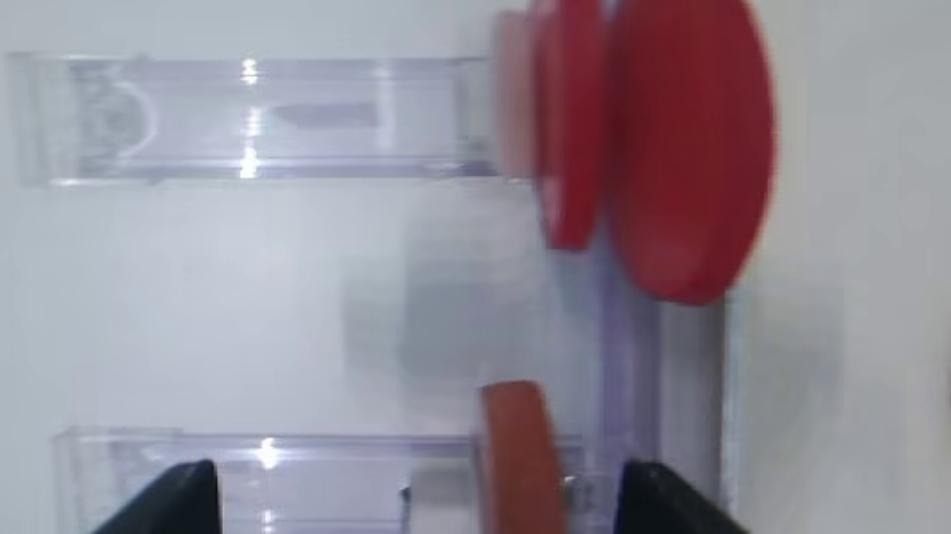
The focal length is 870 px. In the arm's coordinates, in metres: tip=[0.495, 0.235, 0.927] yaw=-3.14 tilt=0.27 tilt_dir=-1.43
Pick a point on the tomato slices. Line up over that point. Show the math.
Tomato slices: pixel (661, 121)
Where the gripper would land: (431, 338)
Gap right in the picture ~ 0.051 m
Gap up in the picture ~ 0.058 m
Picture right, in the arm's axes = (cos(yaw), sin(yaw)) = (cos(-3.14), sin(-3.14)) = (-1.000, -0.002)
Picture up, in the arm's axes = (-sin(yaw), cos(yaw)) = (0.002, -1.000)
Move = gap right * picture right + gap up * picture up = 0.051 * (-1.000, -0.002) + 0.058 * (0.002, -1.000) = (-0.051, -0.058) m
Target = tip + move = (0.495, 0.235) + (-0.051, -0.058) = (0.444, 0.177) m
Distance to move = sqrt((-0.051)**2 + (-0.058)**2) = 0.077 m
Lined up to begin with (within 0.02 m)? 0.077 >= 0.02, so no
